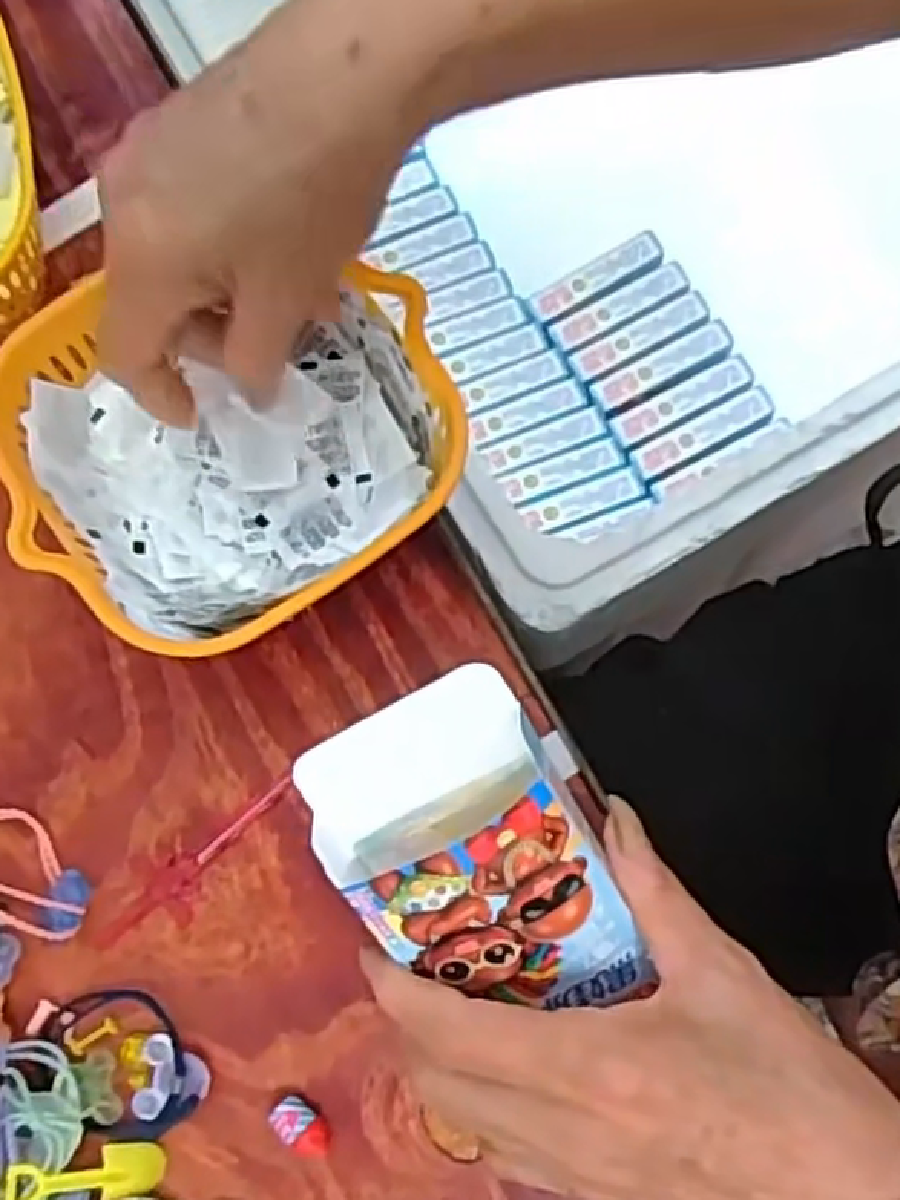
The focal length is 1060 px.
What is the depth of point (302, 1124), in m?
0.34
